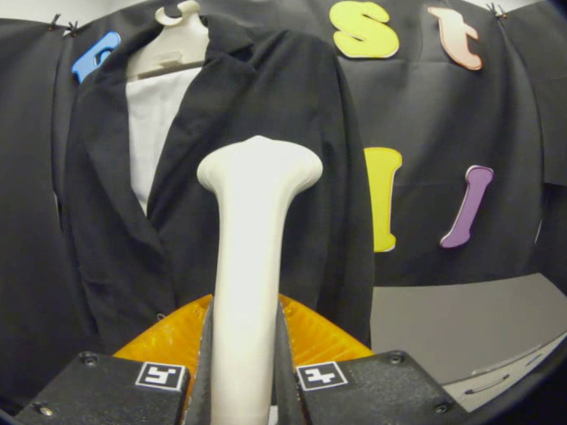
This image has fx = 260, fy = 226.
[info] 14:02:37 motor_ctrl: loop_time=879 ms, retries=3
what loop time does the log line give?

the log line gives a loop time of 879 ms.

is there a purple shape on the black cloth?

yes, there's a purple one on the right side.

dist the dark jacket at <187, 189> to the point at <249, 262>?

The distance is about 0.166m.

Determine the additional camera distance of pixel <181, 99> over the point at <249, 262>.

Pixel <181, 99> sits 0.122m further back.

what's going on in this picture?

a gripper with black and orange fingers is holding a white object with a wide rounded top, facing a dark jacket on a hanger and a black cloth with colourful letters on it.

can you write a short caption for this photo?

a gripper holds up a smooth white object in front of a hanging dark jacket.

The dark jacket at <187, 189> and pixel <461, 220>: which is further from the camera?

Pixel <461, 220> is more distant.

